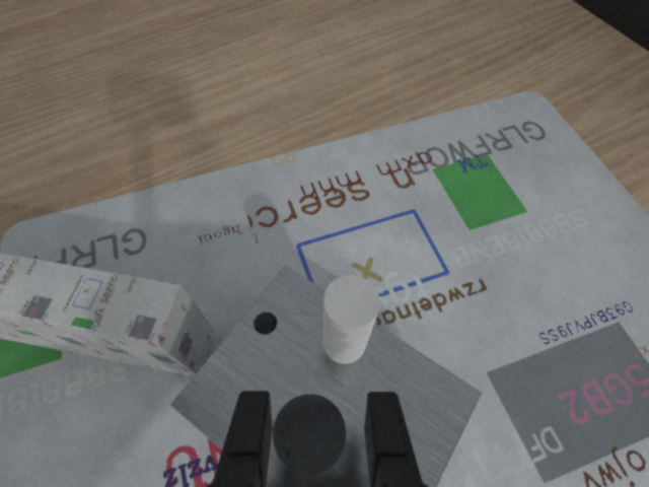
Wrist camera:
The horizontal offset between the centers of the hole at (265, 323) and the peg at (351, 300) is 0.041 m.
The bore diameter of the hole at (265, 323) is 0.012 m.
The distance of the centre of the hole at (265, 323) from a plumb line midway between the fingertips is 0.056 m.
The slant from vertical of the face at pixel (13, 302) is 90°.
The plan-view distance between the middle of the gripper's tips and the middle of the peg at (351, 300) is 0.042 m.
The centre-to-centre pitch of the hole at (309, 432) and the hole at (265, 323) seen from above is 0.055 m.
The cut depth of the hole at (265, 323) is 0.020 m.
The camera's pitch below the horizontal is 61°.
